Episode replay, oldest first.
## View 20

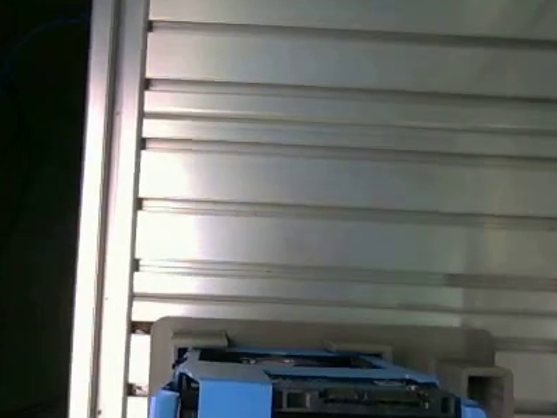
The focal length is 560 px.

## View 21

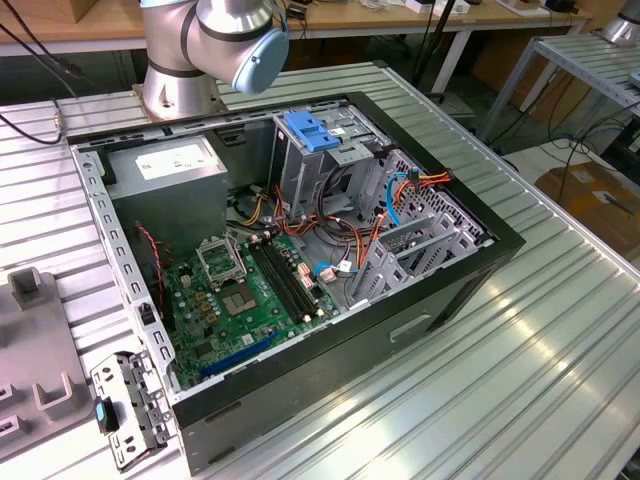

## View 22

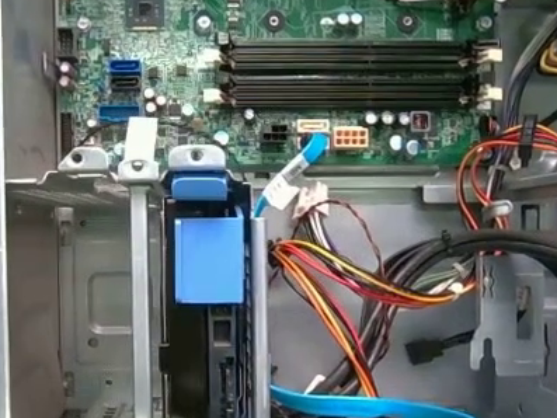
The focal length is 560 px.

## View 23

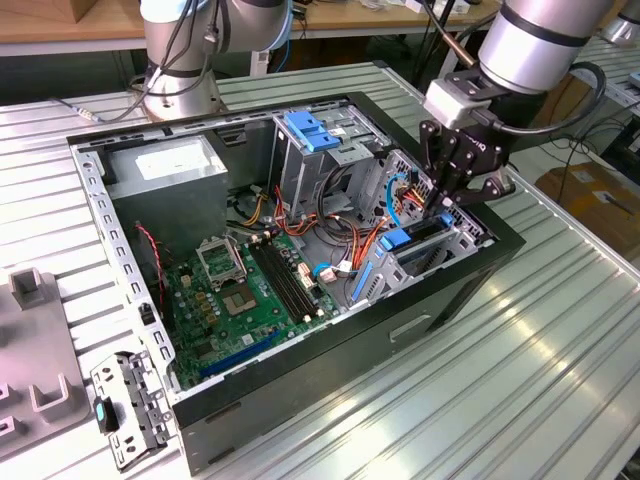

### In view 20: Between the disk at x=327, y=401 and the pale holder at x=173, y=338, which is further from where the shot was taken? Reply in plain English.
It would be the pale holder.

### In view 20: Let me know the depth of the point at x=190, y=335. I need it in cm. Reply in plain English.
32.4 cm from the camera.

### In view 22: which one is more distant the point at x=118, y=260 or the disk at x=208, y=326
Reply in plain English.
It would be the point at x=118, y=260.

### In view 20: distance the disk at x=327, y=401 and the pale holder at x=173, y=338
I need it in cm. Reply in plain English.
They're about 14.3 cm apart.

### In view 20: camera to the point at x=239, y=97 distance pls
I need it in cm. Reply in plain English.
37.2 cm.

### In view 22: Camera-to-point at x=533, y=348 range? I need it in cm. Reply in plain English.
Around 28.8 cm.

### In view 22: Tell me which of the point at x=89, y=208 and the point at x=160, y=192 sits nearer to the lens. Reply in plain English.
Pretty sure it's the point at x=160, y=192.

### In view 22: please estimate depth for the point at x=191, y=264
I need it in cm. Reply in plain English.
The point at x=191, y=264 sits about 16.9 cm away.

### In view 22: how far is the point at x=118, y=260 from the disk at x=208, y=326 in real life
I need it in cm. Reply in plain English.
About 16.1 cm.

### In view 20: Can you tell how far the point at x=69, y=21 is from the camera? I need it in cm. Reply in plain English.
About 121.4 cm.

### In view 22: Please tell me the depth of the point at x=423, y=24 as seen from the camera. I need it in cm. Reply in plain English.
It's 33.2 cm away.

